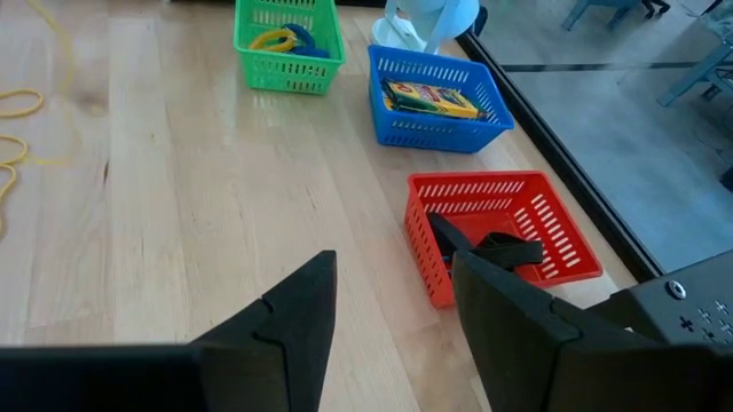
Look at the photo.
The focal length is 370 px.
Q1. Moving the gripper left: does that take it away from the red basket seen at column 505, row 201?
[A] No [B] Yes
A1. [B] Yes

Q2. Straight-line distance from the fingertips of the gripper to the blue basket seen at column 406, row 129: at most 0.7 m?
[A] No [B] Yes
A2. [B] Yes

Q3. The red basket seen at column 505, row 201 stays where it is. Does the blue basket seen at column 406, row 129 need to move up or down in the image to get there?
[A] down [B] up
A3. [A] down

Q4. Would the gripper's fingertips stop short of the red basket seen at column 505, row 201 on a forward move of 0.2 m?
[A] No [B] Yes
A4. [B] Yes

